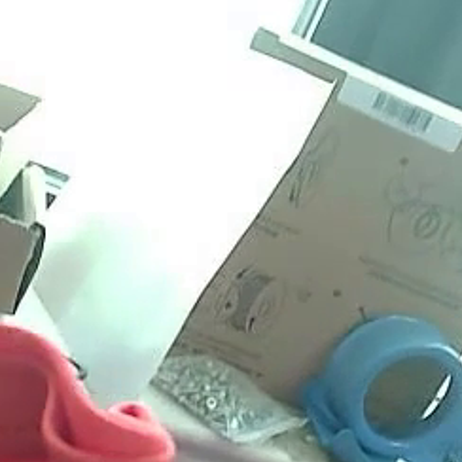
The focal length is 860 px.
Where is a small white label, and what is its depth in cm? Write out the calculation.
Location: (362, 97)
Opposite edges: (341, 87), (459, 141)
Apparent size = √((459 − 341)² + (141 − 87)²) = 130 px
Real size ≈ 7.9 cm
Depth = focal length × real size / apparent size = 860 × 7.9 / 130 = 52.3 cm
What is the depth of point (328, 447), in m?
0.504
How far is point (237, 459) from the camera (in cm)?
48.2
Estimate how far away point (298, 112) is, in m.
0.418
